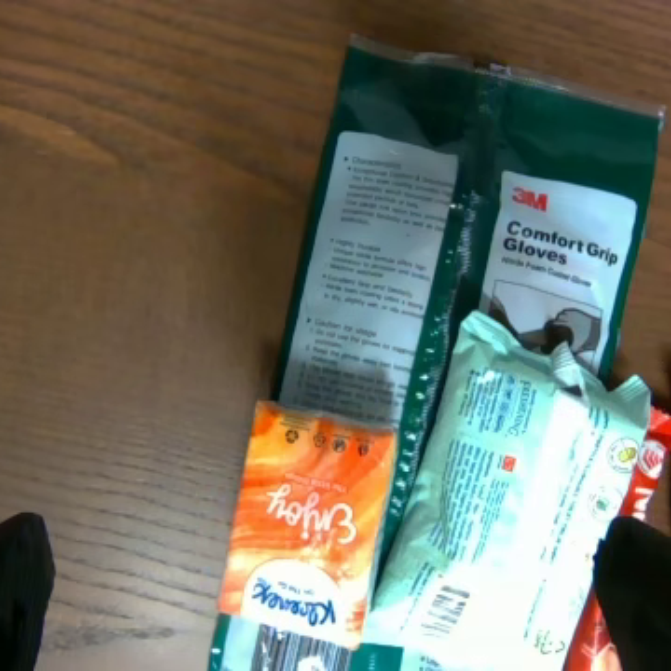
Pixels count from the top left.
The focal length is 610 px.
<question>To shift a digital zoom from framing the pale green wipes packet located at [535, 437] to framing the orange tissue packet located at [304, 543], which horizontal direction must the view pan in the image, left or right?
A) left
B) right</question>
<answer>A</answer>
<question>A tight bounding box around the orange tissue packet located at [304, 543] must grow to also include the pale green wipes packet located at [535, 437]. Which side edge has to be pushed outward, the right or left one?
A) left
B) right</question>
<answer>B</answer>
